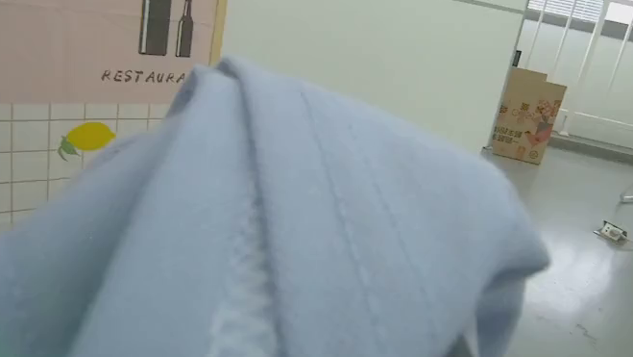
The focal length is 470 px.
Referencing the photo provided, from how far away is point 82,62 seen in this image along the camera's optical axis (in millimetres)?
714

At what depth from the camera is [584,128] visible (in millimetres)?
3553

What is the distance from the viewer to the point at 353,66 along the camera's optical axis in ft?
3.946

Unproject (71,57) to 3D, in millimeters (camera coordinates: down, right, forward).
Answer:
(-186, -377, 703)

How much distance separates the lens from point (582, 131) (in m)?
3.565

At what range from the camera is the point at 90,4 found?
682 millimetres

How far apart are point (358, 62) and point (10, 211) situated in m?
0.828

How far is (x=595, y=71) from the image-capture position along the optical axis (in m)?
3.404

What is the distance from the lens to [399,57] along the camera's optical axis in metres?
1.270

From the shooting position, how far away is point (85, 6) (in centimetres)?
67.9

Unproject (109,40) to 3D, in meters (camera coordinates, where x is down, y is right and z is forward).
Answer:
(-0.217, -0.326, 0.720)

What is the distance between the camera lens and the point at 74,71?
715 millimetres

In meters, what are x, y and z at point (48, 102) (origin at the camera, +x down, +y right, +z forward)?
(-0.118, -0.416, 0.718)

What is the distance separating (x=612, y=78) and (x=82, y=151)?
3.756 meters
